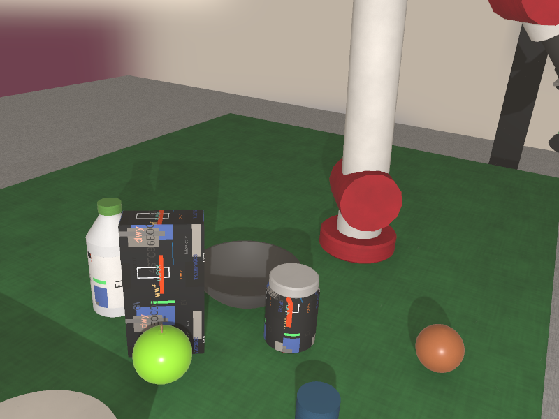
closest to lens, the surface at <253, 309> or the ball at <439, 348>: ball at <439, 348>
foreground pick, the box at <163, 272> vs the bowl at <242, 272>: box
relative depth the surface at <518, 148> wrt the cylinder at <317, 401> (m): 1.424
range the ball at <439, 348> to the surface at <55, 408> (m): 0.435
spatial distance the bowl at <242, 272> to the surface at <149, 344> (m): 0.265
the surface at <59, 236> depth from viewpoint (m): 0.905
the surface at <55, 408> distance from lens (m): 0.540
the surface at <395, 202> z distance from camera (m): 0.845
